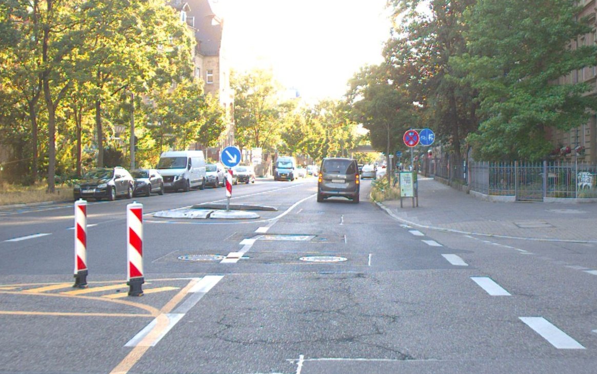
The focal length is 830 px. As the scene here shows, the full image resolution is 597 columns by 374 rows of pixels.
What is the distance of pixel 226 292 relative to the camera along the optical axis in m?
10.1

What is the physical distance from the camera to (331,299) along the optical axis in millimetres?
9426

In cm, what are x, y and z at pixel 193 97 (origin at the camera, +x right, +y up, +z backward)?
(-725, 584, -5757)

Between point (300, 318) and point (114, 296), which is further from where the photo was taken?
point (114, 296)

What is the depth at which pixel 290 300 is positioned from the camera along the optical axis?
938cm

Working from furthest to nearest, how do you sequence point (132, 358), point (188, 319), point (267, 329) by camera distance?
point (188, 319) → point (267, 329) → point (132, 358)

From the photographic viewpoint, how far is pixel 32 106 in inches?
1894

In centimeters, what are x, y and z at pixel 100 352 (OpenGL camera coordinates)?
(-159, -127, -689)

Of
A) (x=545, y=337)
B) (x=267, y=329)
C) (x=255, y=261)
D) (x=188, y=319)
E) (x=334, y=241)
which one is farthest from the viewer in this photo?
(x=334, y=241)

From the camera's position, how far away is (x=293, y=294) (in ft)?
32.6

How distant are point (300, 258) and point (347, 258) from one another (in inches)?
30.6

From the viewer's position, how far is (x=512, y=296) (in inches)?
375

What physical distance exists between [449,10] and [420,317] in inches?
1531

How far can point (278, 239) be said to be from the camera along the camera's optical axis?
57.8ft

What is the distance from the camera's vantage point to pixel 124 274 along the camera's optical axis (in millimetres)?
11920

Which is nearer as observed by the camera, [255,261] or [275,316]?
[275,316]

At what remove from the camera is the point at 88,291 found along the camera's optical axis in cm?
1015

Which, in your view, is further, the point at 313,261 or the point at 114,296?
the point at 313,261

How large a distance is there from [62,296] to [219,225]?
1146 centimetres

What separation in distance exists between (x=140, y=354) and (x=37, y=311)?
2493 mm

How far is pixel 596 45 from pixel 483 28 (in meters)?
4.52

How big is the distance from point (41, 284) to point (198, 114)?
46061 mm

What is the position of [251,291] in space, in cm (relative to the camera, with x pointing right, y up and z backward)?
(-57, -120, -1017)
